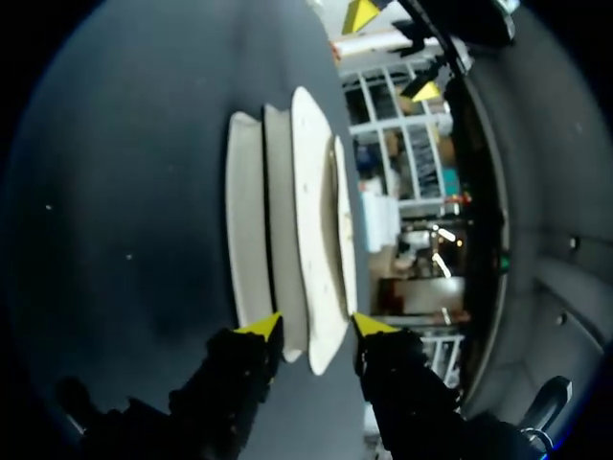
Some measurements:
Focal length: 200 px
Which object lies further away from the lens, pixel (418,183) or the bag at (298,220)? pixel (418,183)
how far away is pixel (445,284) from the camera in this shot 3.91 m
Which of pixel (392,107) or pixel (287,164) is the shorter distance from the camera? pixel (287,164)
